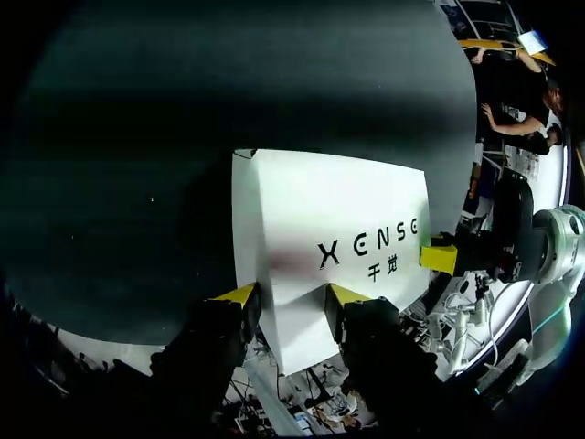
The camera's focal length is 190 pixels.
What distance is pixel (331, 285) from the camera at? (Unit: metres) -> 0.100 m
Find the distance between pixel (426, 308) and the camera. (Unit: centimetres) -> 103.2 cm
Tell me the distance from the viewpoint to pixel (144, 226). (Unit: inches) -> 4.6 in
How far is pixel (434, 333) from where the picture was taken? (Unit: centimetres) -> 114.2 cm
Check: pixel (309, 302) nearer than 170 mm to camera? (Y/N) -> Y
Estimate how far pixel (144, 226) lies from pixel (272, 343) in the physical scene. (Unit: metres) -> 0.127 m
